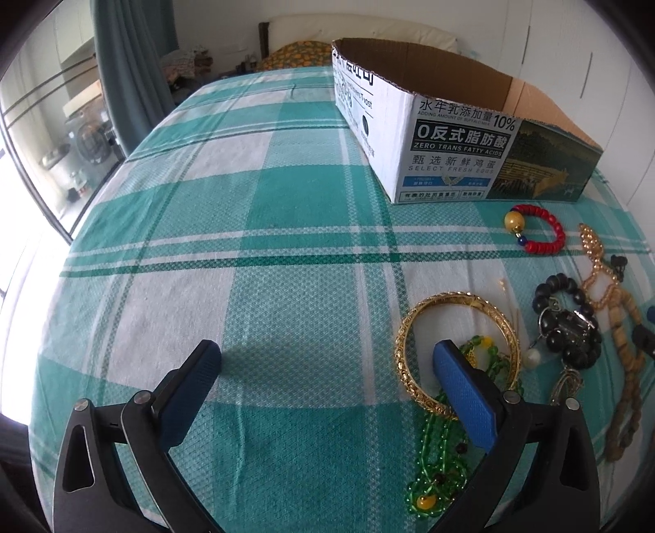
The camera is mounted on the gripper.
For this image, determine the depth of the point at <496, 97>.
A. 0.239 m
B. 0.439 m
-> A.
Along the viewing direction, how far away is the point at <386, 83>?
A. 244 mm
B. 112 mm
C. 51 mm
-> B.
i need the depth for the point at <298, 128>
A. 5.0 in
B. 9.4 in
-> B.
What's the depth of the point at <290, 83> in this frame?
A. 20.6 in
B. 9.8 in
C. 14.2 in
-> C.
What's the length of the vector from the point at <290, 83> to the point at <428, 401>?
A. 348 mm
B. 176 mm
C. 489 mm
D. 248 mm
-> C.
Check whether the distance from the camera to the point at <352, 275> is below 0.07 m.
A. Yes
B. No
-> B.
